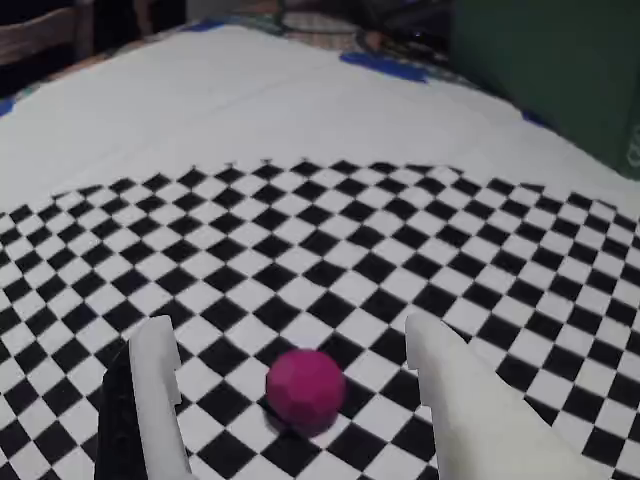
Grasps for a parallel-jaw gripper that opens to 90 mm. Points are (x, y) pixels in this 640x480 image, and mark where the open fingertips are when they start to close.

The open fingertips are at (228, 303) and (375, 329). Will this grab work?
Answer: No

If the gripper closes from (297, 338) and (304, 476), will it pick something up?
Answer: Yes

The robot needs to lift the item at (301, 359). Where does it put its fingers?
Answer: [[243, 402], [369, 400]]

